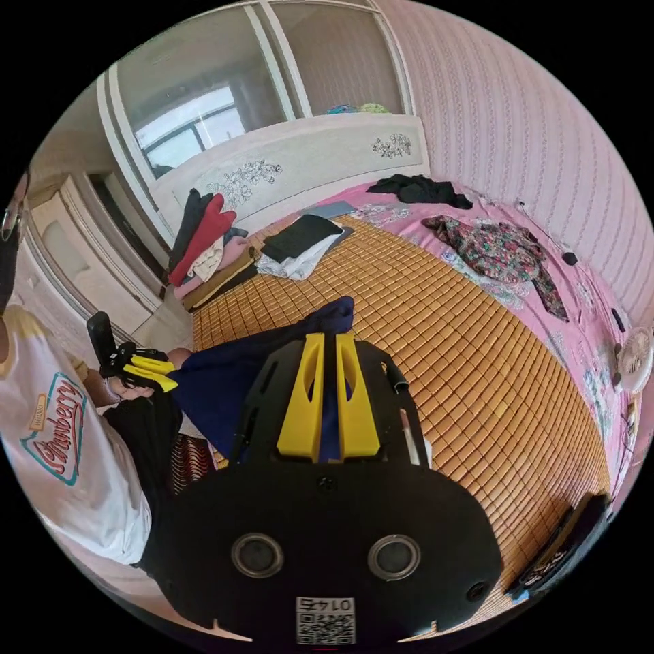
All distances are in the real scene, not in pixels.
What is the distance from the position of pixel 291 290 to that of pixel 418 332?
35.9cm

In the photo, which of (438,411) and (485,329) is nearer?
(438,411)

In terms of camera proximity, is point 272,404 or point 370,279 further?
point 370,279

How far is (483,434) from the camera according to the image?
0.245 meters

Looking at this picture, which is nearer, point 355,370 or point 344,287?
point 355,370

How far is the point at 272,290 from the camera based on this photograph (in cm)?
55.5

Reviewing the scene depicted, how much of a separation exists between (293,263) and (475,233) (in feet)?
2.040

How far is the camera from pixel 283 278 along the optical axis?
0.581 m

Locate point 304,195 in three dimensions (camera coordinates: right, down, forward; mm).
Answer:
(-124, -728, 847)

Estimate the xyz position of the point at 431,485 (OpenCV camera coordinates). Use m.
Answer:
(0.030, 0.044, 0.041)

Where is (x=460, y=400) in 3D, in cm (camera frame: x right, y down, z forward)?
(24.4, 12.2, 29.2)

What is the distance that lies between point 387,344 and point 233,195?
0.920m

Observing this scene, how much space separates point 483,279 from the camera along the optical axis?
434 millimetres

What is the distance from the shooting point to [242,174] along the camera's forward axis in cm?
64.8

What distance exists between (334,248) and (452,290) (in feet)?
1.306

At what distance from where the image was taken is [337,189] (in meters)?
0.901

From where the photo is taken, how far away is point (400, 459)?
5.3 cm

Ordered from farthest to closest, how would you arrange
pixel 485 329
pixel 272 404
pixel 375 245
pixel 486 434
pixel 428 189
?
pixel 428 189, pixel 375 245, pixel 485 329, pixel 486 434, pixel 272 404

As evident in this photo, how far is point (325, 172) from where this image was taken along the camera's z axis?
813 mm

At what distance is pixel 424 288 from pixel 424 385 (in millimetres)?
258

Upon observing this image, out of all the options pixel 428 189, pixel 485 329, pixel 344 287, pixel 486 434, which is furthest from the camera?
pixel 428 189

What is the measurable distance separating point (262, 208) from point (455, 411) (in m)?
1.064

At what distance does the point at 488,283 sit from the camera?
424 mm
